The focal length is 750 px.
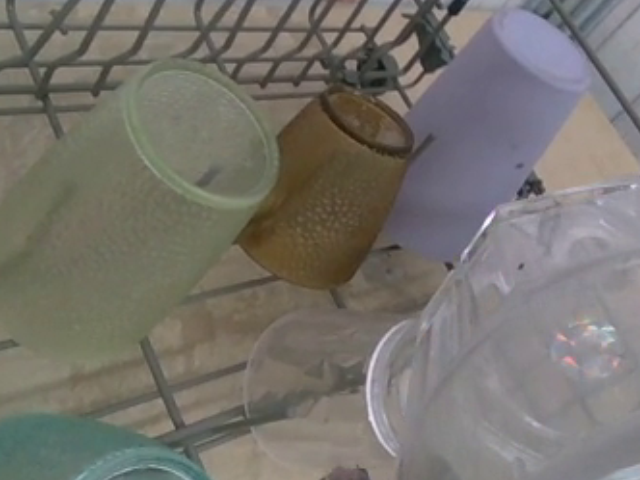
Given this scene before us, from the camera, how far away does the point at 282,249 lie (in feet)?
1.157

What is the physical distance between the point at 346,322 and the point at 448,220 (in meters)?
0.123

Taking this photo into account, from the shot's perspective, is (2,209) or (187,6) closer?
(2,209)

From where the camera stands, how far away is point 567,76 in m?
0.362

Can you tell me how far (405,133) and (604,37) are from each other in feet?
1.779

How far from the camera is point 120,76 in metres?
0.468

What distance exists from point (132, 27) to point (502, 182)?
25.6cm

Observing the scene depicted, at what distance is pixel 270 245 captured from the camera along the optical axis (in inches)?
13.91

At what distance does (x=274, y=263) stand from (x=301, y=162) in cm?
5.0

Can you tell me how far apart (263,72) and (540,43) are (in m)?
0.216

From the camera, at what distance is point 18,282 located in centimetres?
28.5

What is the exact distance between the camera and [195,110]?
0.259 meters

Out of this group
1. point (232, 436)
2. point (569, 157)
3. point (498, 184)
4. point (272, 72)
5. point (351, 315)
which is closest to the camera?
point (351, 315)

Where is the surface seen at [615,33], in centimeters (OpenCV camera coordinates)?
(31.9, -22.2, 78.4)

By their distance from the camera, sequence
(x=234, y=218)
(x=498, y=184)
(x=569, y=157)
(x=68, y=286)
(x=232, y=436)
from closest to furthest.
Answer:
1. (x=234, y=218)
2. (x=68, y=286)
3. (x=232, y=436)
4. (x=498, y=184)
5. (x=569, y=157)

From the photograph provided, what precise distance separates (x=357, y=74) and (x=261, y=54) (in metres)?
0.065

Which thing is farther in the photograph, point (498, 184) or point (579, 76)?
point (498, 184)

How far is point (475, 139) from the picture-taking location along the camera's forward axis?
37.9 centimetres

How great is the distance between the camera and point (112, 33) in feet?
1.604

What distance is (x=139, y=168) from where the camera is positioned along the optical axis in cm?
24.5

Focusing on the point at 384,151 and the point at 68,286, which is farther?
the point at 384,151

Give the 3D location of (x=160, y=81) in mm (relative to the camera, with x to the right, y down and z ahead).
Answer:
(-53, -53, 259)

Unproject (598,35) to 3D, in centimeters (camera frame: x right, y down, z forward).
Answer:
(30.6, -22.4, 80.0)
